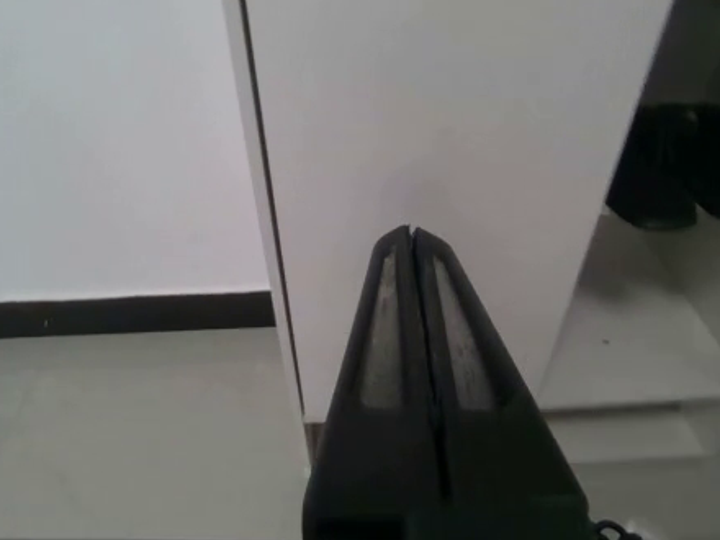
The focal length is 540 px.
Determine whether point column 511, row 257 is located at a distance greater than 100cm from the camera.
no

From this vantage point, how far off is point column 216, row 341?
0.837m

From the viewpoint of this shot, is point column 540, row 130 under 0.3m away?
no

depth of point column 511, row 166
0.376m

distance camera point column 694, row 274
0.687m

